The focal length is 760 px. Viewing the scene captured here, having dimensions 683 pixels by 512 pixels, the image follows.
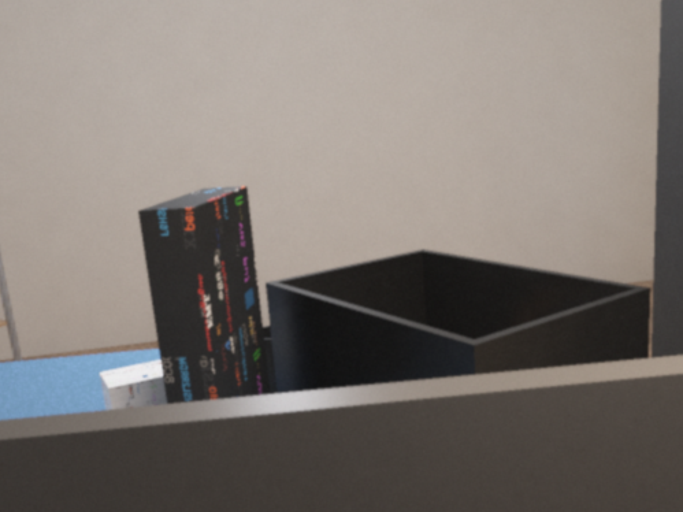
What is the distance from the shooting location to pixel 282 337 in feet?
3.116

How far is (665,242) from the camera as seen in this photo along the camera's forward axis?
1.266m

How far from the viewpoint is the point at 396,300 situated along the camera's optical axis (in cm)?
107.1

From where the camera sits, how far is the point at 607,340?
2.483 ft

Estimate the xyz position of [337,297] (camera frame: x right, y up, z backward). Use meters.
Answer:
(-0.005, -0.056, -1.014)

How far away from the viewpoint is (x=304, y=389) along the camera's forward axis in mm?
926

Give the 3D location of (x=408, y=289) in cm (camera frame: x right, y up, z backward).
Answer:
(9.6, -4.8, -108.1)

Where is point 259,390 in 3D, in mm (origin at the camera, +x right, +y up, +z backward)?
(-99, -163, -915)

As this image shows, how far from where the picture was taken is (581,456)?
28.7cm

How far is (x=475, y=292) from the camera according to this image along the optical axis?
1.006 metres

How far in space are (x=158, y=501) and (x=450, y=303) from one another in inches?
31.52

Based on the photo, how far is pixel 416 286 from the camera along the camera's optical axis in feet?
3.574

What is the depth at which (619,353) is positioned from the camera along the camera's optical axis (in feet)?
2.533

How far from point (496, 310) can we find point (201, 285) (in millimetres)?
412
